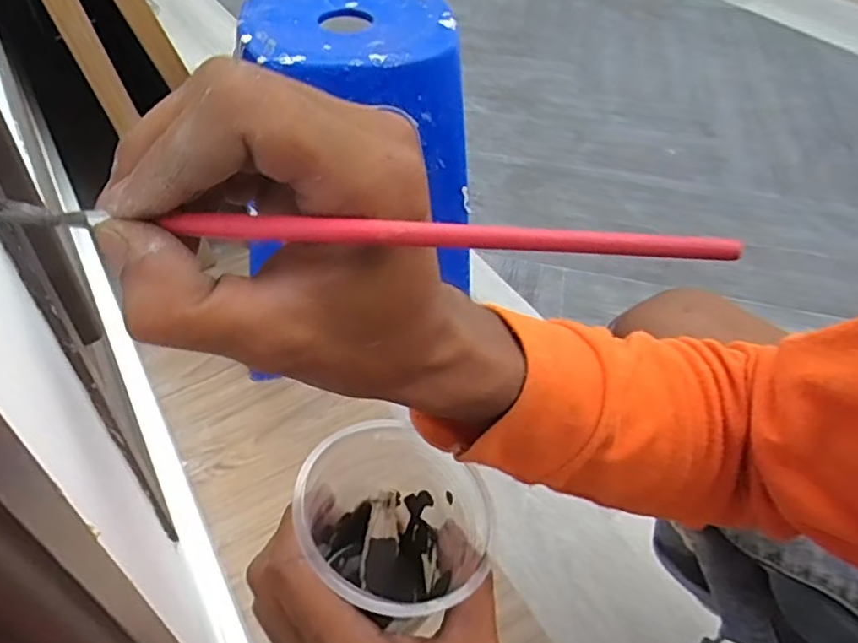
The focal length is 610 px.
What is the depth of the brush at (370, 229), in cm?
16.0
